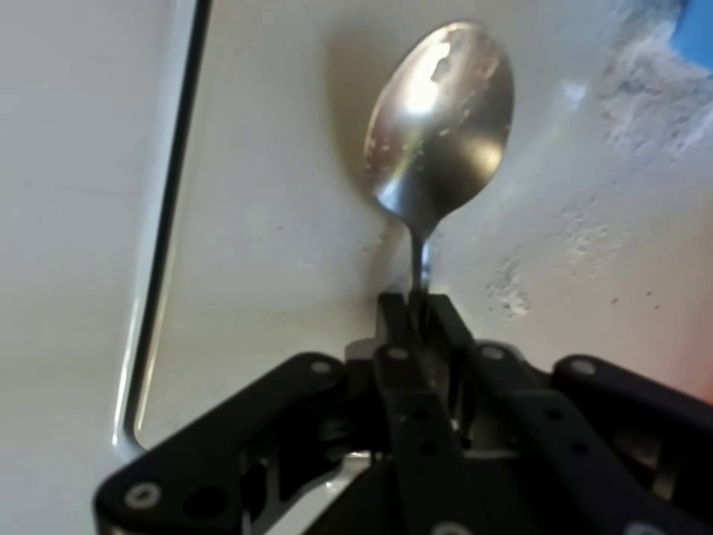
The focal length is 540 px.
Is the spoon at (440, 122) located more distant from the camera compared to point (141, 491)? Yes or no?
Yes.
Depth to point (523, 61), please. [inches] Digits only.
5.7
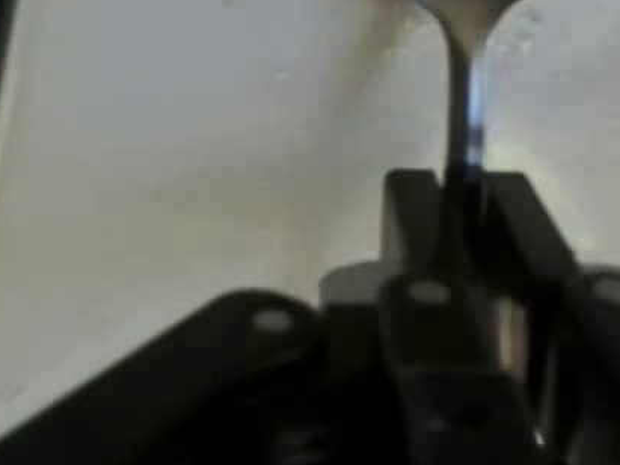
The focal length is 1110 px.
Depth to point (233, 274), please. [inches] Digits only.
7.4
